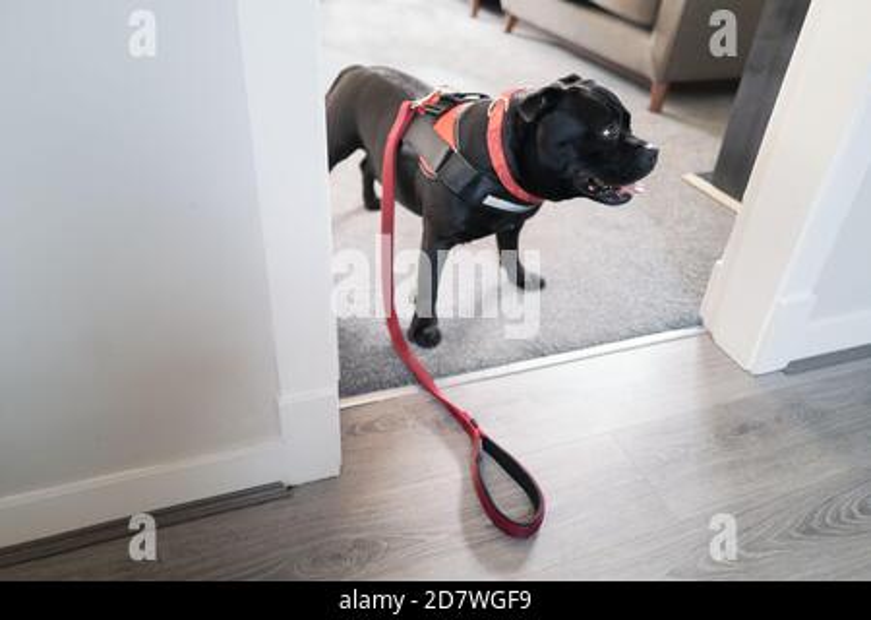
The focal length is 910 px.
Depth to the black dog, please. 1.56 meters.
